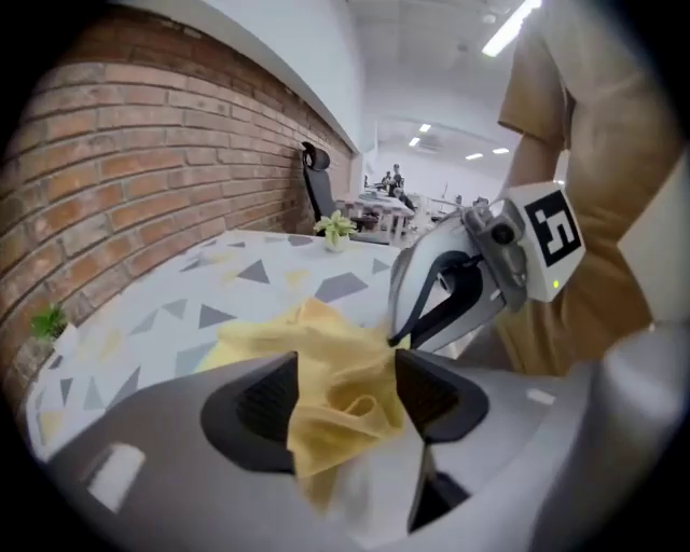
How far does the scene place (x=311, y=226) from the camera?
4.301ft

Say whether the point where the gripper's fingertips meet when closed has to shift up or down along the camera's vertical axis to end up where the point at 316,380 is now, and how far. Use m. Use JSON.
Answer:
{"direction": "down", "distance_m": 0.043}

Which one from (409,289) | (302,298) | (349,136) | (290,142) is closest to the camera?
(409,289)

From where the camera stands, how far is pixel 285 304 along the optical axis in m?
0.232

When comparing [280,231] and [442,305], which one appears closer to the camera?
[442,305]

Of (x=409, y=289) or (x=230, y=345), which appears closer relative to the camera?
(x=409, y=289)

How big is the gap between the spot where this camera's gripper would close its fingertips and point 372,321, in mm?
110

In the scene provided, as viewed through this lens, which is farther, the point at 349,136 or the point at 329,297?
the point at 349,136

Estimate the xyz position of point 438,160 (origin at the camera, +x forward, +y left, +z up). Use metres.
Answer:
(3.867, -2.742, 3.424)

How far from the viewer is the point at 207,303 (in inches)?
8.32

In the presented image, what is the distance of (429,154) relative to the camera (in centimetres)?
384.5

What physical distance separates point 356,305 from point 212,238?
0.534 metres

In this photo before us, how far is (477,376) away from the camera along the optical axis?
4.5 cm

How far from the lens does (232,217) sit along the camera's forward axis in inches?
20.40

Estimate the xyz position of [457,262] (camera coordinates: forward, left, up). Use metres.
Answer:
(0.116, -0.090, 0.009)

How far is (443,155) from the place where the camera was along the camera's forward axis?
373.9 cm

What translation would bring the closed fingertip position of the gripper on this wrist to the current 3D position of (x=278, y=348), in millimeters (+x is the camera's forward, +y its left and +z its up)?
(43, 79, -25)

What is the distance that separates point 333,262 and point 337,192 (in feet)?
6.211

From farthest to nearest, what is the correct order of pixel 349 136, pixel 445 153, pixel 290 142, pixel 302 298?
pixel 445 153 → pixel 349 136 → pixel 290 142 → pixel 302 298

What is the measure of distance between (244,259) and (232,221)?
309 millimetres

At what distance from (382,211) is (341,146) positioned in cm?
108.7

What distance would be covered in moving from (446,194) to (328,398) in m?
5.765

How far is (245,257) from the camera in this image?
352 mm

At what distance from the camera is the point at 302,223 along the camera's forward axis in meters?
1.147

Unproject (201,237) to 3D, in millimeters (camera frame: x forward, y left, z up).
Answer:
(405, 462, 116)

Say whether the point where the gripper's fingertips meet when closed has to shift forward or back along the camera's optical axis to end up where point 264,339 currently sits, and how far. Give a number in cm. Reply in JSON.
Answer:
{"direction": "forward", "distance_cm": 4.5}

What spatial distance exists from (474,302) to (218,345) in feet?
0.856
